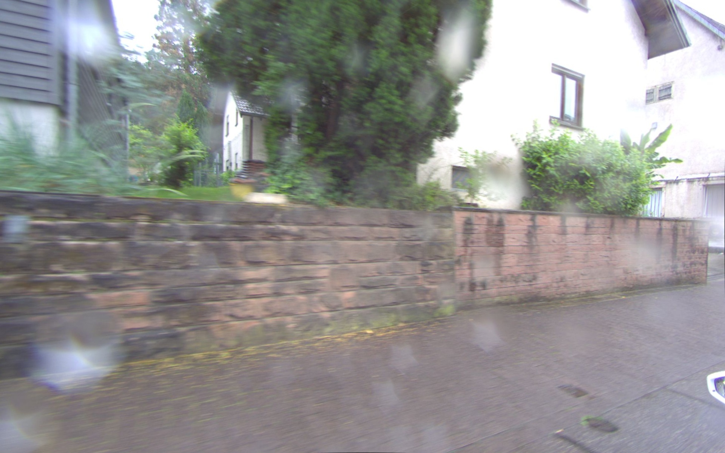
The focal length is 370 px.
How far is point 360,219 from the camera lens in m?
4.64

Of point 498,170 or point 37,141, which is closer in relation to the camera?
point 37,141

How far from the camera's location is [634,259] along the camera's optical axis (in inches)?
320

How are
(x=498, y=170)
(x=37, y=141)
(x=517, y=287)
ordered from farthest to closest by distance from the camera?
(x=498, y=170)
(x=517, y=287)
(x=37, y=141)

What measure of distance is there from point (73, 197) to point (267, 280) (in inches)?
73.4

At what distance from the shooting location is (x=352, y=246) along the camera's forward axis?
179 inches

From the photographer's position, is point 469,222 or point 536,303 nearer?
point 469,222

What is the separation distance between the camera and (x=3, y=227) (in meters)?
2.99

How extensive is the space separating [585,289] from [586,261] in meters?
0.55

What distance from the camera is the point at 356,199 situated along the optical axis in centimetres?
498

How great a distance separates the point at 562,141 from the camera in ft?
26.5

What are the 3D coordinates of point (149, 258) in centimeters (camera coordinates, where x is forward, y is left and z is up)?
(350, 203, -26)

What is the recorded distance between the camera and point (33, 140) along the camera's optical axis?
366 centimetres

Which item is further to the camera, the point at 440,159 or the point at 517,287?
the point at 440,159

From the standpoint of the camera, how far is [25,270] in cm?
304

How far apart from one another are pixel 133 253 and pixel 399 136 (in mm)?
3076

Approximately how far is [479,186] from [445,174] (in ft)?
2.92

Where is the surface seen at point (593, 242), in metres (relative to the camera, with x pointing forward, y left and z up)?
(7.28, -4.46, -0.25)

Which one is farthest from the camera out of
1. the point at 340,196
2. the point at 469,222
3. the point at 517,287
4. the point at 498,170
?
the point at 498,170

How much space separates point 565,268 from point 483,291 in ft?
7.15

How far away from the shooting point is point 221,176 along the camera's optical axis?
17477mm

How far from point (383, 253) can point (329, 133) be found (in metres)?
1.67

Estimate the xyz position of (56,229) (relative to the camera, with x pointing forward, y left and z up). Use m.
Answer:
(3.14, 2.61, 0.00)
